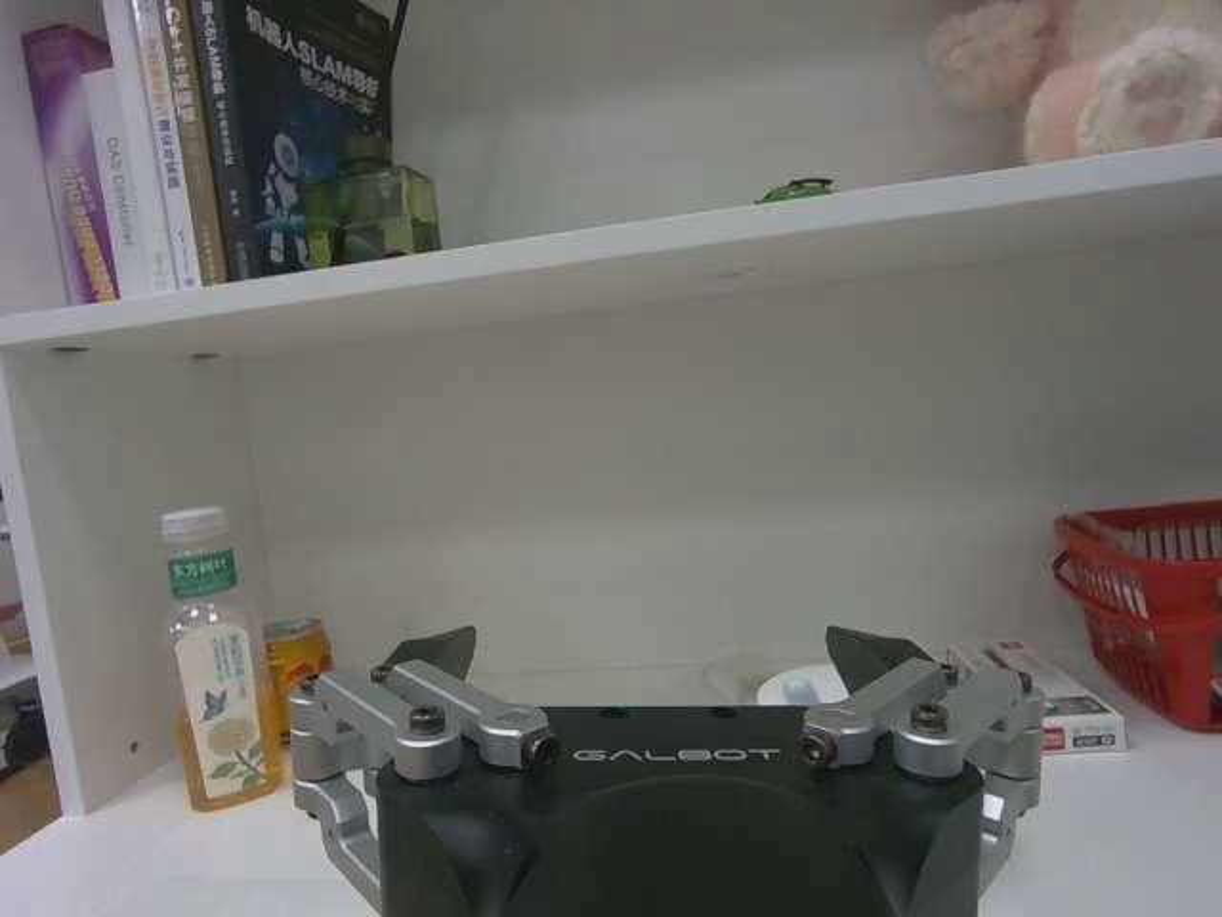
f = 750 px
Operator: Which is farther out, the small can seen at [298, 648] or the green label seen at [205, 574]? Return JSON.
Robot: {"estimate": "small can"}
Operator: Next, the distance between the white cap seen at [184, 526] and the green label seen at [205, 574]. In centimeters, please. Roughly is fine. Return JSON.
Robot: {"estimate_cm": 4}
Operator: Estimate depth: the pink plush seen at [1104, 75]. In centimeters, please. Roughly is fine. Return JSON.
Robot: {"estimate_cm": 39}
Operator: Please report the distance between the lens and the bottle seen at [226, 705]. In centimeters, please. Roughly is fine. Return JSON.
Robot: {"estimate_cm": 51}
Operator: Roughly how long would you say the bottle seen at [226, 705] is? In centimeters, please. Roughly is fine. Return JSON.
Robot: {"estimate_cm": 20}
